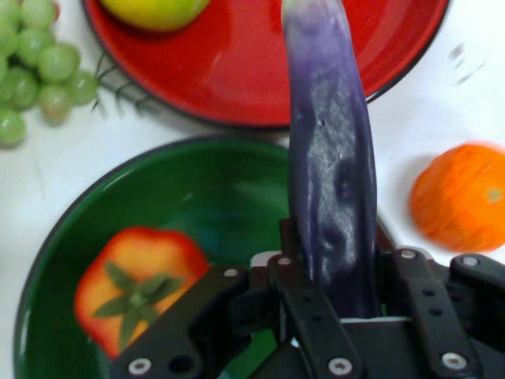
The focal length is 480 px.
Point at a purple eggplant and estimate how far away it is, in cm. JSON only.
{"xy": [332, 166], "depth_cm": 16.6}
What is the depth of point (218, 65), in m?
0.31
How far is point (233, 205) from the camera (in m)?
0.29
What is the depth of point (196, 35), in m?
0.32
